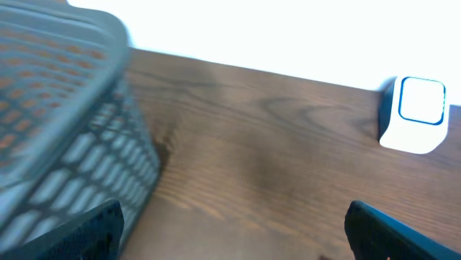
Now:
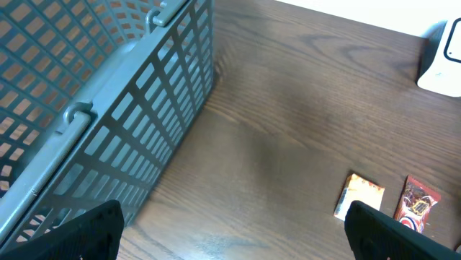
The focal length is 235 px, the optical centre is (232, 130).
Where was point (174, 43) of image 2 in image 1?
[65, 174]
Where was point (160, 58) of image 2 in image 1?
[42, 200]
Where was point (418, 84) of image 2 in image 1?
[381, 143]
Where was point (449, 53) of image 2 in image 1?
[403, 113]
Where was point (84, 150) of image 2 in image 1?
out of view
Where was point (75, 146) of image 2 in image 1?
out of view
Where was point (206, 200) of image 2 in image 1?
out of view
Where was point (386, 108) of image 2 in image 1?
[352, 174]
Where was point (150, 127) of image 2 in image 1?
out of view
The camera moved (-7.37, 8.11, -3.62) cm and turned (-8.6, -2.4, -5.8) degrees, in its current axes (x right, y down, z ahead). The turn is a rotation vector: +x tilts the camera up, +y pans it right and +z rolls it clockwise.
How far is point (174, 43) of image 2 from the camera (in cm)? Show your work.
Same point in image 1: (65, 174)
Lens distortion: small
Without the rotation = (65, 174) rotated by (8.6, 2.4, 5.8) degrees = (79, 122)
Disparity in x = 79 - 174 = -95 px
Pixels from centre = 79 - 232 = -153 px
Depth = (focal length * move right - pixels from centre * move ahead) / disparity = (235 * (-7.37) - (-153) * (-3.62)) / (-95) = (-1731.95 - 553.86) / (-95) = -2285.81 / (-95) = 24.1 cm
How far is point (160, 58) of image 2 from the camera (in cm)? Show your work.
Same point in image 1: (42, 200)
Lens distortion: small
Without the rotation = (42, 200) rotated by (8.6, 2.4, 5.8) degrees = (58, 144)
Disparity in x = 58 - 160 = -102 px
Pixels from centre = 58 - 232 = -174 px
Depth = (focal length * move right - pixels from centre * move ahead) / disparity = (235 * (-7.37) - (-174) * (-3.62)) / (-102) = (-1731.95 - 629.88) / (-102) = -2361.83 / (-102) = 23.2 cm
